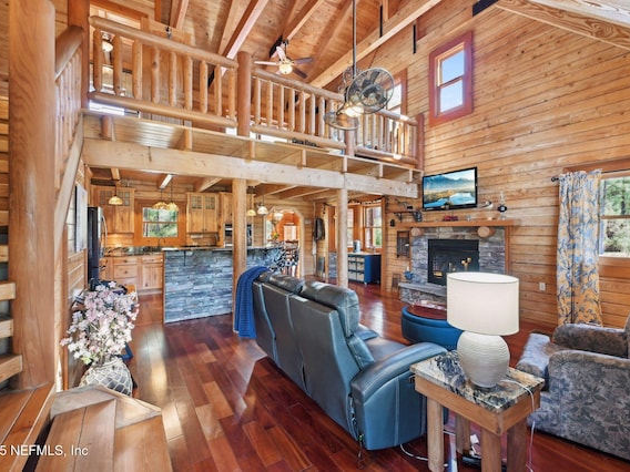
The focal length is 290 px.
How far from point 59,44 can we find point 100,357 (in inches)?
99.7

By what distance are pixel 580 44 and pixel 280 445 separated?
614cm

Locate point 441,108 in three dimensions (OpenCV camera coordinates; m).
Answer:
(2.63, -2.64, 5.91)

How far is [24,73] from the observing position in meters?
1.67

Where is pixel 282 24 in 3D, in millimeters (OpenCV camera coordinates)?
(-745, -4881, 6687)

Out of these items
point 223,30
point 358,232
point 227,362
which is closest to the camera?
point 227,362

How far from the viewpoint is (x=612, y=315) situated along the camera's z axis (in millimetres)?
3809

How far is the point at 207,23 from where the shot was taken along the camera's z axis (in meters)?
6.31

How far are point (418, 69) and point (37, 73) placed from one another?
261 inches

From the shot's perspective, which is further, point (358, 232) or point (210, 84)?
point (358, 232)

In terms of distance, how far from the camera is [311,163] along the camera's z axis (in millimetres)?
5315

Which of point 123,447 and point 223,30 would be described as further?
point 223,30

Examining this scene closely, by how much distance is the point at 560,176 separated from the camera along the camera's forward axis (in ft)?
13.5

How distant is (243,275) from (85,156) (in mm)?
2188

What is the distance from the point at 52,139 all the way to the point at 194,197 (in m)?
5.69

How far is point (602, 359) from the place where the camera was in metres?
1.84

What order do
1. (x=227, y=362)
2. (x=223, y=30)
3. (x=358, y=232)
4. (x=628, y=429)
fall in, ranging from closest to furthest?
1. (x=628, y=429)
2. (x=227, y=362)
3. (x=223, y=30)
4. (x=358, y=232)

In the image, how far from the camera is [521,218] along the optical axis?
469 centimetres

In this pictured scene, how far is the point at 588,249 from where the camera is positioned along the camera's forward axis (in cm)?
387

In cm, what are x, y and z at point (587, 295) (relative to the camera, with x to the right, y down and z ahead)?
(373, 81, 387)

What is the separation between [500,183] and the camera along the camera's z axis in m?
4.98

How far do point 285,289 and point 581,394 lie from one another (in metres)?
2.21

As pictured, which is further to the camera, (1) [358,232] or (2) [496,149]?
(1) [358,232]
